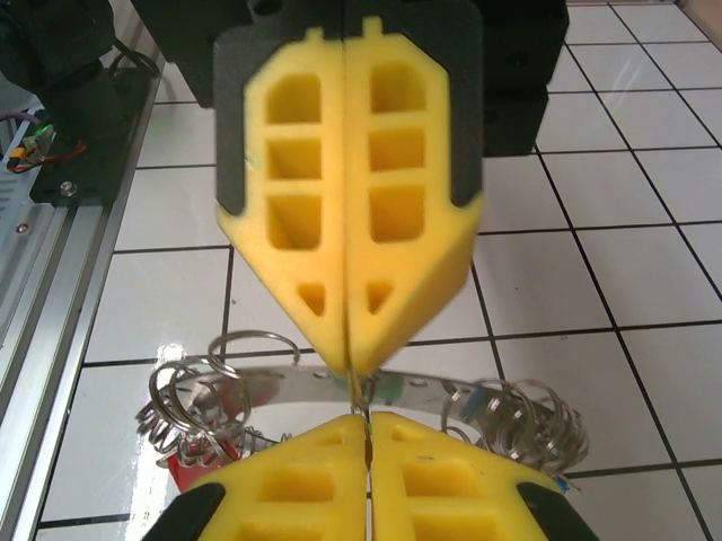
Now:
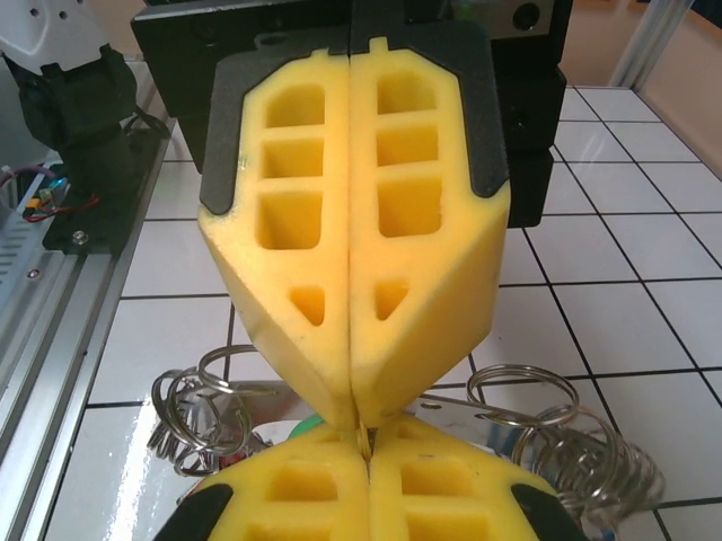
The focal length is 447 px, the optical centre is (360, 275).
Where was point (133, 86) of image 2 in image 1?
[109, 12]
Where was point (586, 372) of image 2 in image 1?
[609, 324]
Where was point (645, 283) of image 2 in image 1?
[680, 226]
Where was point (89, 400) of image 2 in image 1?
[85, 359]
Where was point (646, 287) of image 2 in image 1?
[681, 231]
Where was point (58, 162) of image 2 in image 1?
[41, 108]
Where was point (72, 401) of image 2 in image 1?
[69, 360]
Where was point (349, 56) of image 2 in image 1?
moved
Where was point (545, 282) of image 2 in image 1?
[568, 227]
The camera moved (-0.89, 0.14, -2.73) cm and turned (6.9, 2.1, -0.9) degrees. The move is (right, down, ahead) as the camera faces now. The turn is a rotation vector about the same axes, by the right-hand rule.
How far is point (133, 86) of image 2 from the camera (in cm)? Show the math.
In image 1: (109, 12)
Lens distortion: small
With the camera's turn undone = (109, 12) rotated by (-6.9, -2.1, 0.9) degrees = (107, 72)
Disparity in x = 107 − 133 = -26 px
Pixels from centre = 107 − 360 = -253 px
Depth = (focal length × move right − pixels from centre × move ahead) / disparity = (447 × (-0.89) − (-253) × (-2.73)) / (-26) = (-397.83 − 690.69) / (-26) = -1088.52 / (-26) = 41.9 cm
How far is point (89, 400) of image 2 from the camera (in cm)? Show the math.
In image 1: (85, 359)
Lens distortion: small
With the camera's turn undone = (85, 359) rotated by (-6.9, -2.1, 0.9) degrees = (51, 414)
Disparity in x = 51 − 89 = -38 px
Pixels from centre = 51 − 360 = -309 px
Depth = (focal length × move right − pixels from centre × move ahead) / disparity = (447 × (-0.89) − (-309) × (-2.73)) / (-38) = (-397.83 − 843.57) / (-38) = -1241.4 / (-38) = 32.7 cm
